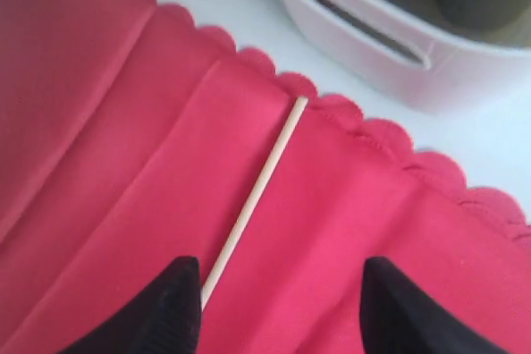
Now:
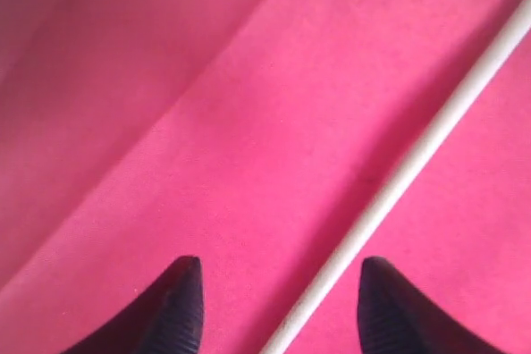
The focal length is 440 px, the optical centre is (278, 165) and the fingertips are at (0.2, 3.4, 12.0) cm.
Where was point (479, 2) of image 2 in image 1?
[275, 109]
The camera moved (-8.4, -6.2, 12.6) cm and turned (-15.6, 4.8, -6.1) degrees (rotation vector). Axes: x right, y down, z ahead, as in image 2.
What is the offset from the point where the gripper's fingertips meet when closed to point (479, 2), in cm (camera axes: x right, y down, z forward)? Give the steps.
Match in image 1: (275, 109)
Lens distortion: small
Without the rotation = (275, 109) rotated by (15.6, -4.8, 6.1) degrees = (249, -23)
Shift in x = 249 - 479 = -230 px
Pixels from centre = 249 - 278 = -29 px
Depth = (focal length * move right - pixels from centre * move ahead) / shift = (440 * (-8.4) - (-29) * 12.6) / (-230) = (-3696 - (-365.4)) / (-230) = -3330.6 / (-230) = 14.5 cm
Right of the camera = (x - centre x) * depth / focal length = (479 - 278) * 14.5 / 440 = 6.6 cm
Down from the camera = (y - centre y) * depth / focal length = (2 - 165) * 14.5 / 440 = -5.4 cm
Offset = (right, down, depth) - fingertips = (6.6, -5.4, 14.5) - (0.2, 3.4, 12.0) = (6.4, -8.8, 2.5) cm
Between the fingers? no
